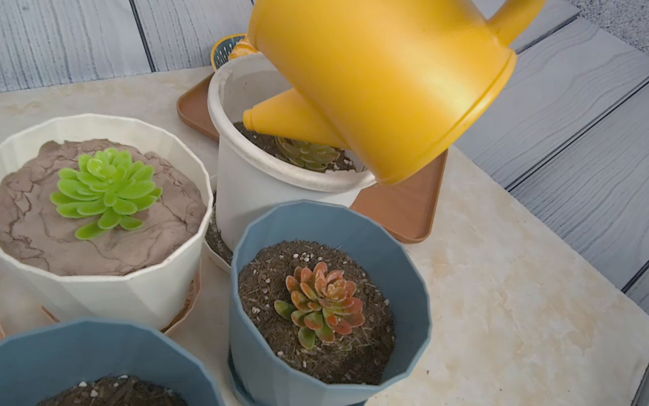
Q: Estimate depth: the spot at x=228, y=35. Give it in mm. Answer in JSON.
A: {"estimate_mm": 602}
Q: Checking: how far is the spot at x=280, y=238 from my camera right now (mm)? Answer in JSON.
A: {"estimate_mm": 272}
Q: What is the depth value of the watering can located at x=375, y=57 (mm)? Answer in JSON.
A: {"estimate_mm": 180}
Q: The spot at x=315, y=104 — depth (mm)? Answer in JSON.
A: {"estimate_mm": 209}
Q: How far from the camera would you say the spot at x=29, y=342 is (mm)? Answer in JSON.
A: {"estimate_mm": 139}
